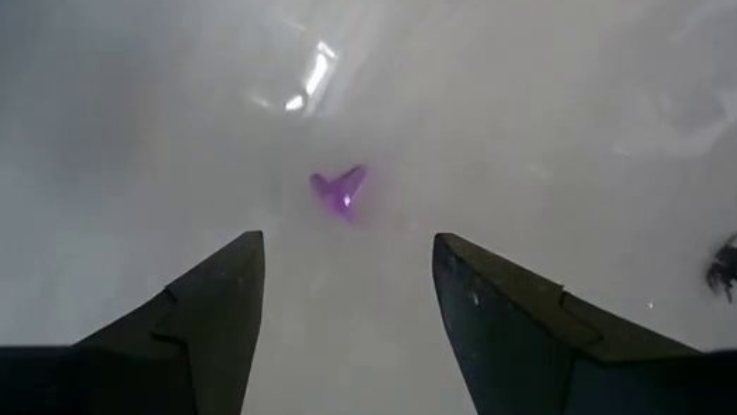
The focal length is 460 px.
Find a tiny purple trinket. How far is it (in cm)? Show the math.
Location: (338, 189)
Edge pixels: (311, 178), (356, 192)
Apparent span = sqrt((356 - 311)**2 + (192 - 178)**2) = 47 px
Real span ~ 1.8 cm
Distance from the camera = focal length * real span / apparent span = 460 * 1.8 / 47 = 17.6 cm
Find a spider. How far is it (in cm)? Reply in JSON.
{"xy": [726, 266], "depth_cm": 22.7}
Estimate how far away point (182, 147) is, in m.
0.156
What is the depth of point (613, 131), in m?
0.198
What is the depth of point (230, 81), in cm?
15.7
